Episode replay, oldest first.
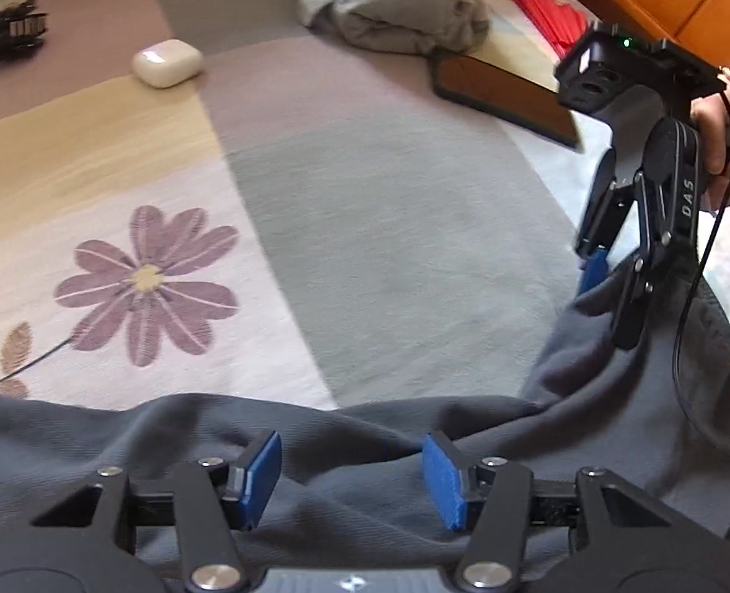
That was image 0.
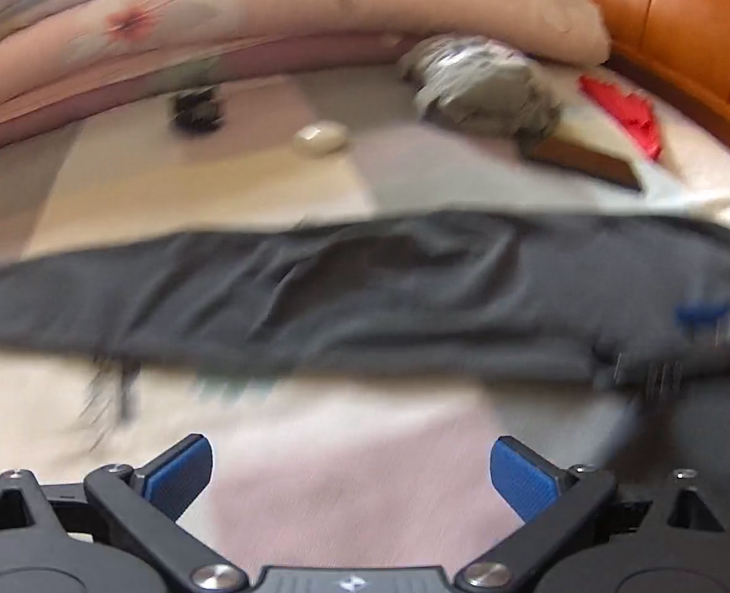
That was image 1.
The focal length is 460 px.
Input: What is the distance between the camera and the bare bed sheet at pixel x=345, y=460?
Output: 0.246 m
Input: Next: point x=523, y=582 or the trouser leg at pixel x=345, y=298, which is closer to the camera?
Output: Point x=523, y=582
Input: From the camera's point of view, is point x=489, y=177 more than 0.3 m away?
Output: Yes
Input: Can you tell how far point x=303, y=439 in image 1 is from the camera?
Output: 0.255 m
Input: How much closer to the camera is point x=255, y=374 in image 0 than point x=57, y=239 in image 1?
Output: 0.151 m
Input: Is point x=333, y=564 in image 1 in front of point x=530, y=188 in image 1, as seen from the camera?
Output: Yes
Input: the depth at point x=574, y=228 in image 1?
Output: 0.398 m
